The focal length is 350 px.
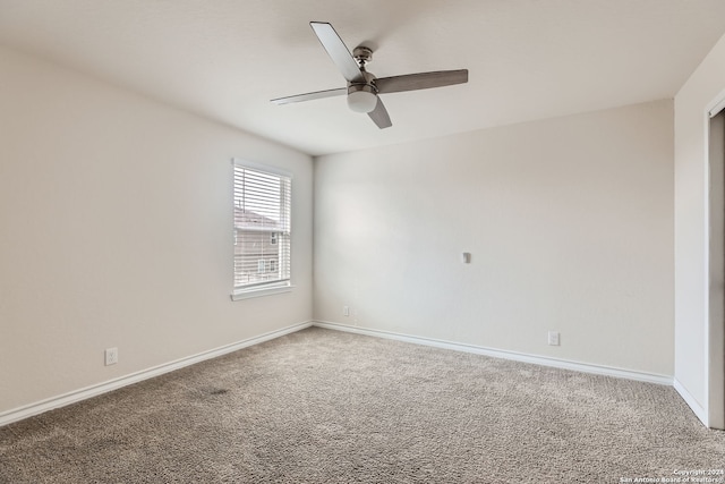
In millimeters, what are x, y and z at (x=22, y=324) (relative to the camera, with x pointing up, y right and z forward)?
(-538, -2213, 2289)

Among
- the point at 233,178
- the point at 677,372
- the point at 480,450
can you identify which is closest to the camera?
the point at 480,450

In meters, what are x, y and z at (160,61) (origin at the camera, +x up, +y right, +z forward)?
(1.23, -1.38, 2.41)

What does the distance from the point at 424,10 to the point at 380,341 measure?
11.0 feet

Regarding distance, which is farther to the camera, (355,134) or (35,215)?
(355,134)

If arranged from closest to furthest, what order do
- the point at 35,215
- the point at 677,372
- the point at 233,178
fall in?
the point at 35,215 < the point at 677,372 < the point at 233,178

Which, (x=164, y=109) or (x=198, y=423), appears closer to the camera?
(x=198, y=423)

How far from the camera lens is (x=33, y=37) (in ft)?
6.97

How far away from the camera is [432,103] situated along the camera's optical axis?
307cm

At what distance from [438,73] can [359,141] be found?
2290 mm

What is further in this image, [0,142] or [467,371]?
[467,371]

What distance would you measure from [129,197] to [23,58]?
3.48 feet

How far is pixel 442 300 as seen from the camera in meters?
3.97

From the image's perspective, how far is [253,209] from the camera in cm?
404

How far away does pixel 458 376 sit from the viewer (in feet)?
10.2

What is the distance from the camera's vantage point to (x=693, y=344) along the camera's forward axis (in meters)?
2.50

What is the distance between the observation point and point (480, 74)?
2.56m

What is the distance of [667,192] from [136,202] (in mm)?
4416

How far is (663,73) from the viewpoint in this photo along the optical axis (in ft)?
8.20

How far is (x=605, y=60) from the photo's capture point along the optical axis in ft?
7.70

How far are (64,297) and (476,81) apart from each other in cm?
338

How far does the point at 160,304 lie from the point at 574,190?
3.91 meters

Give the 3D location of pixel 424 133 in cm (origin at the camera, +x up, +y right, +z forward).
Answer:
(120, 68, 389)
